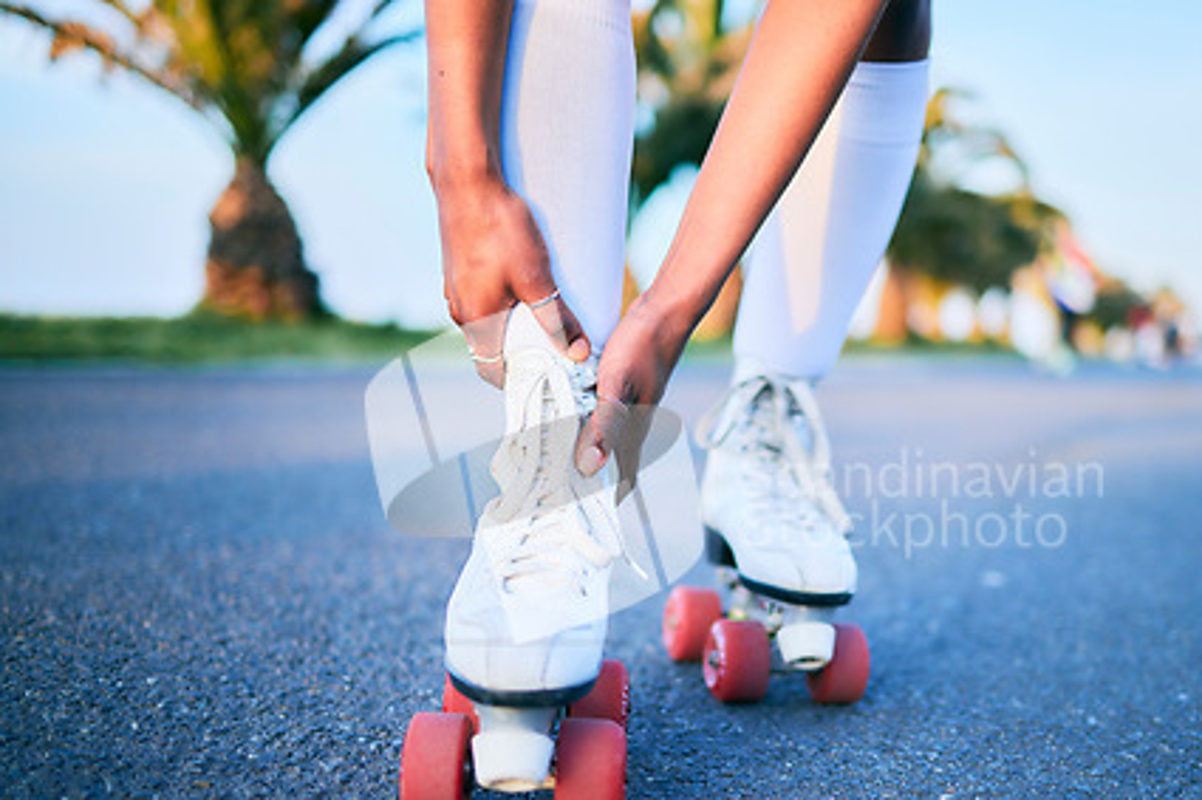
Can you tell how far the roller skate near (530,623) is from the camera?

36.7 in

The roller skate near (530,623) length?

11.0 in

